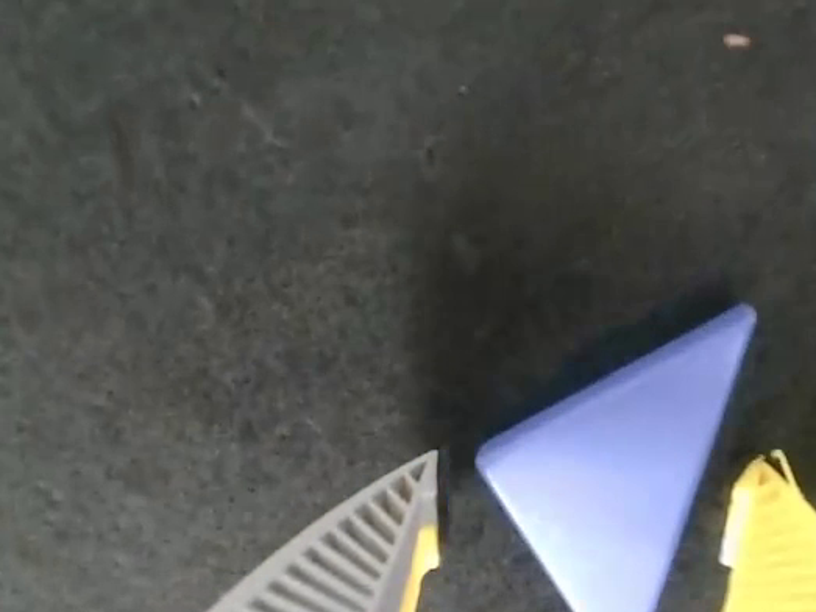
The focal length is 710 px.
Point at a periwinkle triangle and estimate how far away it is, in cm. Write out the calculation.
Location: (626, 470)
Endpoints: (491, 426), (695, 497)
Size in pixels = sqrt((695 - 491)**2 + (497 - 426)**2) = 216 px
Real size ~ 3.7 cm
Distance from the camera = focal length * real size / size in pixels = 710 * 3.7 / 216 = 12.2 cm
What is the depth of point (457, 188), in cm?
10.9
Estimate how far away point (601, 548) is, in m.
0.13
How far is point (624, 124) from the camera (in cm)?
10.3
